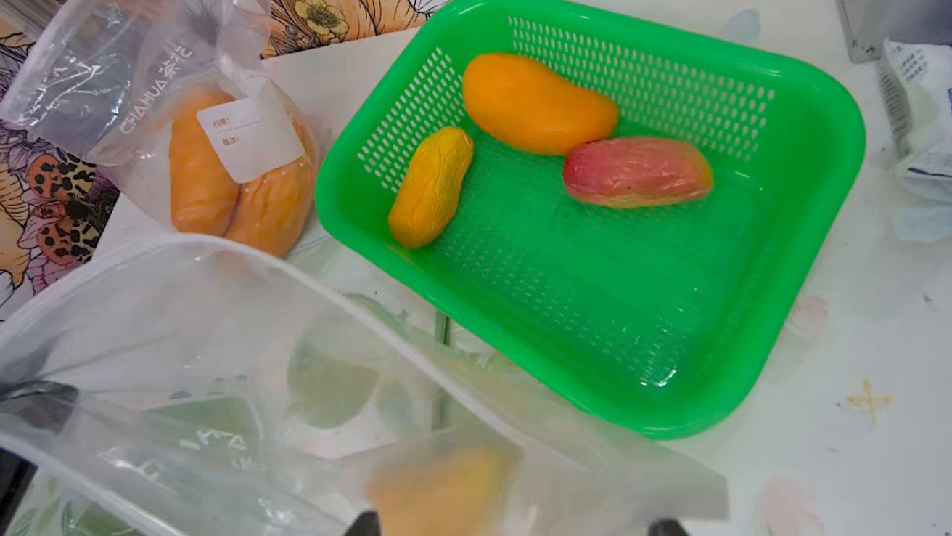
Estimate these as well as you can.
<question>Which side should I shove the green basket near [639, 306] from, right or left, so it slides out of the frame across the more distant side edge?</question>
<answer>right</answer>
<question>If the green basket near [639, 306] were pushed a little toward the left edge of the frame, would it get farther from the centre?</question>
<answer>no</answer>
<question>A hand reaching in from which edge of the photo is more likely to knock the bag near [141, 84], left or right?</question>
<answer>left</answer>
